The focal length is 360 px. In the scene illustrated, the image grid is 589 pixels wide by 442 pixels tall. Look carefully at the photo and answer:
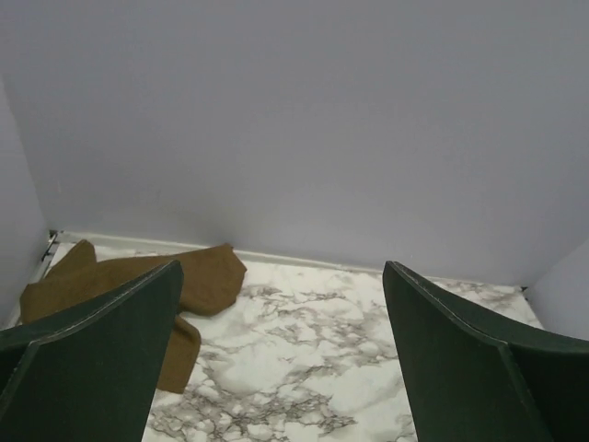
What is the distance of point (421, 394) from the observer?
107mm

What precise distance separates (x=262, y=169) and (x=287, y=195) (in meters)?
0.08

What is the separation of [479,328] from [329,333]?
65.8 cm

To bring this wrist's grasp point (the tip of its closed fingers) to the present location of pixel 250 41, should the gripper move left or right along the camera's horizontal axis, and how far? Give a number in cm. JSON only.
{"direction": "left", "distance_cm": 5.8}

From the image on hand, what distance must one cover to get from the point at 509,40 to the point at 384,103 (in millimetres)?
194

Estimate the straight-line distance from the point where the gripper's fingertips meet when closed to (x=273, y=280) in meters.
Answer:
0.63

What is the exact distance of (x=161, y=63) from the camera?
508mm

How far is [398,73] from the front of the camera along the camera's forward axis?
1.784 ft

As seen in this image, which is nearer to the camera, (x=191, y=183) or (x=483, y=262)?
(x=191, y=183)

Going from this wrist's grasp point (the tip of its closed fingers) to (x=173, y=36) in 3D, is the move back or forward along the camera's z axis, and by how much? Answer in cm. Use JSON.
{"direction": "forward", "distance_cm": 33.4}

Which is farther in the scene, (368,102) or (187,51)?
(368,102)

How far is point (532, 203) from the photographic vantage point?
2.499 feet

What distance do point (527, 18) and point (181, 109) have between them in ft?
1.71

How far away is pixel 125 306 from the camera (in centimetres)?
10.3

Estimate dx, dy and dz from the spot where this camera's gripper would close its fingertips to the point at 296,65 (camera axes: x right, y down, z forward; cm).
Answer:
(0.6, -25.2, 37.6)

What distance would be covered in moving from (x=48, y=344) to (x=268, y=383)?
590 mm

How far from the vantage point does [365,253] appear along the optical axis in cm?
84.2

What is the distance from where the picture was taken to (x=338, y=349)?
691 millimetres

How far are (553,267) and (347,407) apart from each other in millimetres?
696

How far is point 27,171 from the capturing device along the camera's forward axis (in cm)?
60.7

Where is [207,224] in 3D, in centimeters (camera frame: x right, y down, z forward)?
(-18.3, -0.3, 73.9)

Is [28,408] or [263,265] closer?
[28,408]

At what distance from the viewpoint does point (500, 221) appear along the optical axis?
79.6 centimetres

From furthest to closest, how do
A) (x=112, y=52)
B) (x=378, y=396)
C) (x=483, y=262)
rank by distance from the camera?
(x=483, y=262) > (x=378, y=396) > (x=112, y=52)

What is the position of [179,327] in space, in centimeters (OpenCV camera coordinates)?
(-20.6, 17.9, 63.1)

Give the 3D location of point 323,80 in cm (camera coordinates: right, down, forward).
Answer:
(4.0, -21.9, 54.3)

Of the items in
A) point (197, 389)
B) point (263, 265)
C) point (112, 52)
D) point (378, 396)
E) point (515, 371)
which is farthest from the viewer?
point (263, 265)
